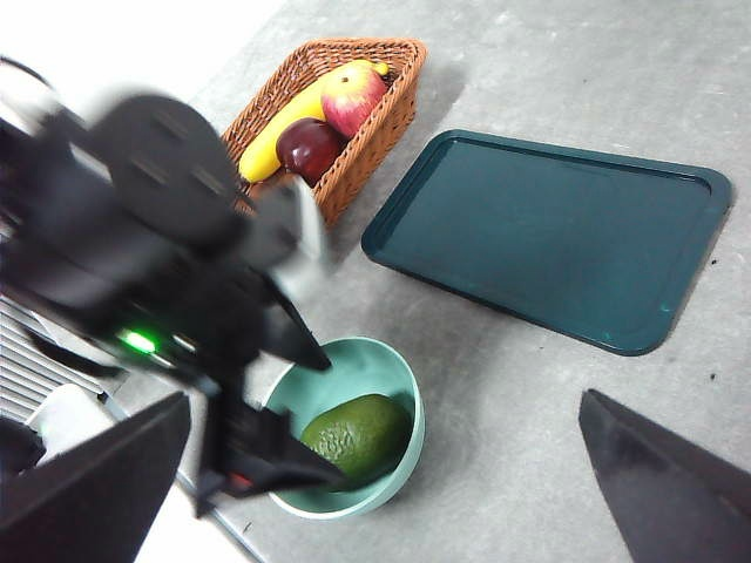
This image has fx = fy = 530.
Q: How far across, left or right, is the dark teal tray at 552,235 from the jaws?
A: 13.2cm right
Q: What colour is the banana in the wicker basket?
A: Bright yellow
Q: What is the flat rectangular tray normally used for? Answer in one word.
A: Serving
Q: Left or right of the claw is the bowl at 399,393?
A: right
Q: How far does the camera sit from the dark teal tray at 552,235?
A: 42.0cm
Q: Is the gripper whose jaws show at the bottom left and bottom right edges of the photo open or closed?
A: The gripper is open.
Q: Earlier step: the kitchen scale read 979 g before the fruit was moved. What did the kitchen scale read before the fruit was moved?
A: The kitchen scale read 979 g.
